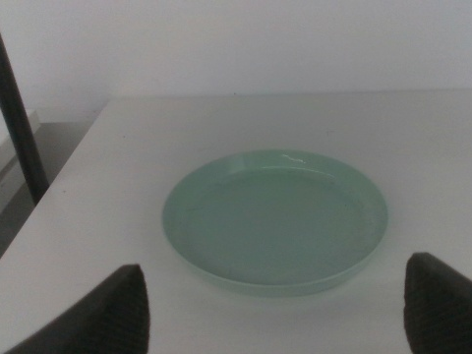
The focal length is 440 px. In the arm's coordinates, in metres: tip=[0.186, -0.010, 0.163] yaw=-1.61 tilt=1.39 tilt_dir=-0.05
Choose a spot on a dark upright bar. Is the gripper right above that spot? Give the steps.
Dark upright bar: at (5, 93)
Going straight down, the gripper lands: below the image
Error right in the image ≈ -0.226 m
Error up in the image ≈ 0.284 m
Image right, in the arm's axes = (cos(yaw), sin(yaw)) = (cos(-1.61), sin(-1.61)) = (-0.039, -0.999)
Image up, in the arm's axes = (-sin(yaw), cos(yaw)) = (0.999, -0.039)
Move = error right × image right + error up × image up = -0.226 × (-0.039, -0.999) + 0.284 × (0.999, -0.039) = (0.293, 0.215) m
New position = tip + move = (0.186, -0.010) + (0.293, 0.215) = (0.479, 0.205) m
Distance to move = √(0.293² + 0.215²) = 0.363 m
Lined up (within 0.02 m)? 0.363 ≥ 0.02, so no
